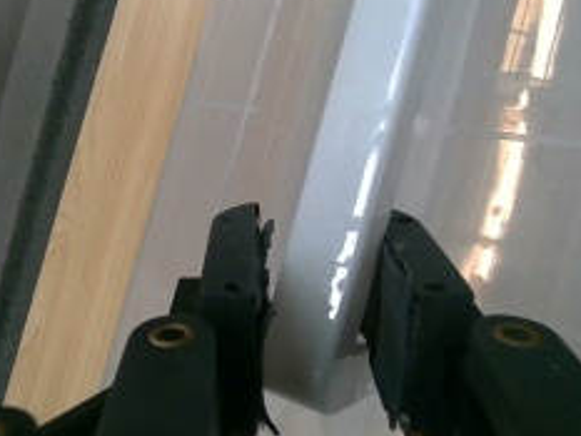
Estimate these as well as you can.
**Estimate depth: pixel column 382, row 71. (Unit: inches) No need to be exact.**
Approximately 4 inches.

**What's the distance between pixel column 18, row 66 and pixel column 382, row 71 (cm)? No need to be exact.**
They're about 163 centimeters apart.

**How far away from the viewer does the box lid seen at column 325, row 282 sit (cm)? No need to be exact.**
Somewhere near 10 centimeters.

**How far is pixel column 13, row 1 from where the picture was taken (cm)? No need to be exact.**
I'd estimate 152 centimeters.

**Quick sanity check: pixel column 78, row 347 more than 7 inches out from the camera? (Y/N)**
Y

